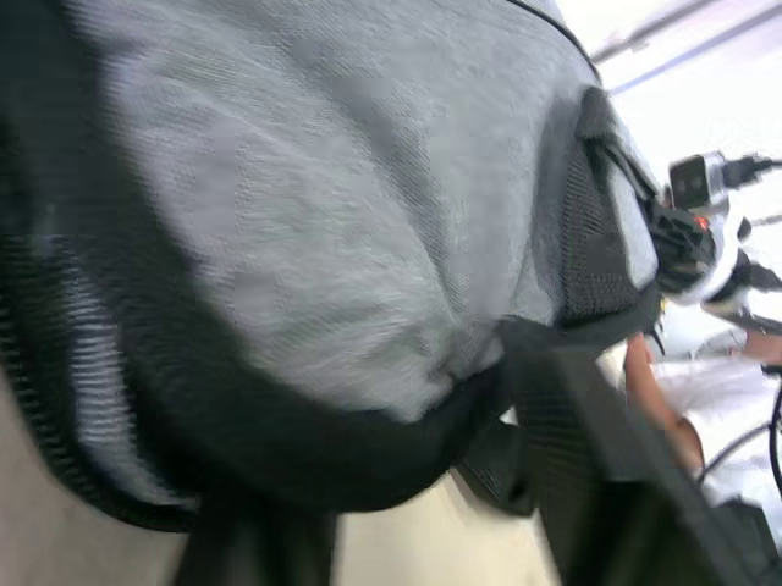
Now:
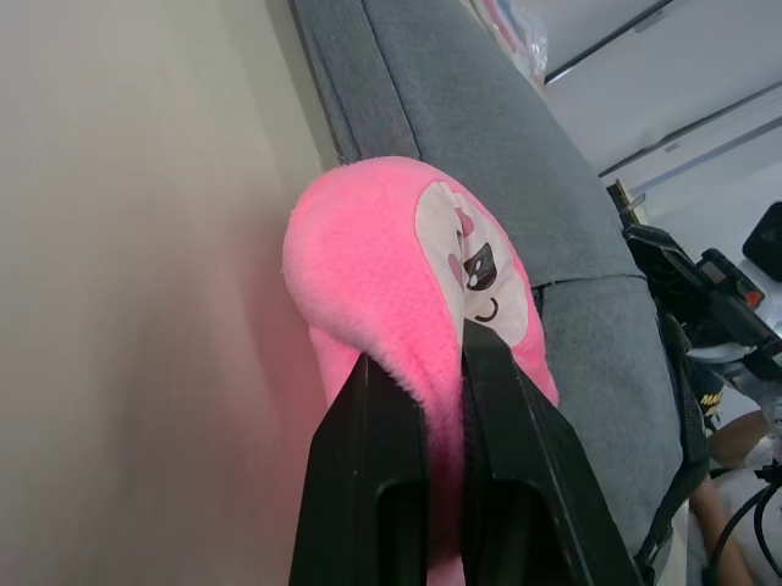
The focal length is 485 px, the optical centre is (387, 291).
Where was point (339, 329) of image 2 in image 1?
moved
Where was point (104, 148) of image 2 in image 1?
out of view
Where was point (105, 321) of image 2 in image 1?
out of view
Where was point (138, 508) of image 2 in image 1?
out of view
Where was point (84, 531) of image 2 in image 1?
out of view
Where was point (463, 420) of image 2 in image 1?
on the gripper
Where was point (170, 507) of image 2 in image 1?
out of view
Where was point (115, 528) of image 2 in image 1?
out of view
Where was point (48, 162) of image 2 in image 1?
out of view
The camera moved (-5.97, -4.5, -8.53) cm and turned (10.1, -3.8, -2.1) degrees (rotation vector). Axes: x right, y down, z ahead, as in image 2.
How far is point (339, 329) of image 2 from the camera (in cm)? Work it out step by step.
In image 1: it moved, so can't triangulate
Estimated depth ≈ 7.3 cm
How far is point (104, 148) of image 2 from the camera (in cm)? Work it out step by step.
In image 1: out of view, so can't triangulate
Estimated depth ≈ 10.9 cm
